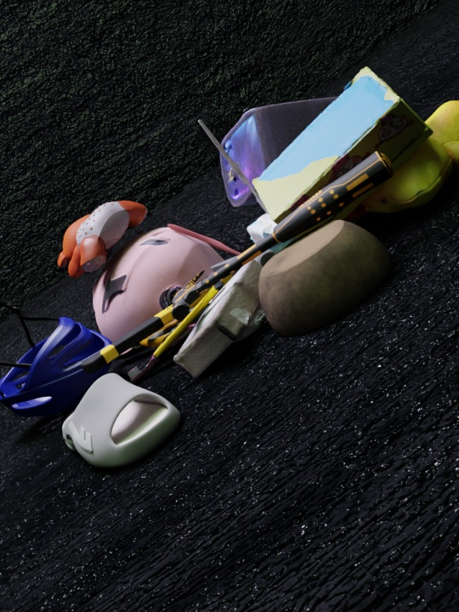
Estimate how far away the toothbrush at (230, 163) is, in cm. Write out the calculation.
Edges: (198, 120), (268, 212)
True size across the line of sight: about 17.7 cm
Apparent size = sqrt((268 - 198)^2 + (212 - 120)^2) = 116 px
Focal length: about 780 px
Distance from the camera = focal length * true size / apparent size = 780 * 17.7 / 116 = 119.0 cm
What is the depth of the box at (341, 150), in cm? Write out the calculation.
Edges: (397, 94), (273, 219)
True size across the line of sight: about 23.3 cm
Apparent size = sqrt((397 - 273)^2 + (219 - 94)^2) = 176 px
Distance from the camera = focal length * true size / apparent size = 780 * 23.3 / 176 = 103.3 cm
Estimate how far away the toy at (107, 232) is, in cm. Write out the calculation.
Edges: (135, 201), (69, 276)
True size across the line of sight: about 17.5 cm
Apparent size = sqrt((135 - 69)^2 + (276 - 201)^2) = 100 px
Distance from the camera = focal length * true size / apparent size = 780 * 17.5 / 100 = 136.5 cm
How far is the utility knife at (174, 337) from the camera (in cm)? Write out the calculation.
Edges: (223, 282), (130, 380)
True size across the line of sight: about 19.0 cm
Apparent size = sqrt((223 - 130)^2 + (380 - 282)^2) = 135 px
Distance from the camera = focal length * true size / apparent size = 780 * 19.0 / 135 = 109.8 cm
